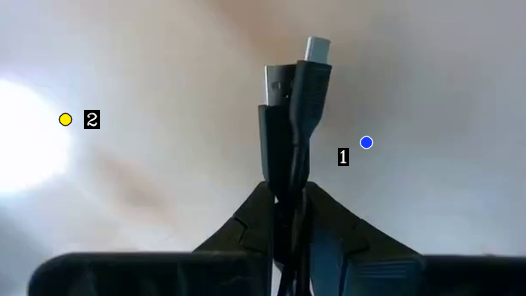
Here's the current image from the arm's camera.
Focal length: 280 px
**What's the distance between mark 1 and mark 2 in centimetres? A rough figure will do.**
13 cm

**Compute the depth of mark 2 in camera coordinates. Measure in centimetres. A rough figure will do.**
12 cm

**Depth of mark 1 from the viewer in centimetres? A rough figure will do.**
11 cm

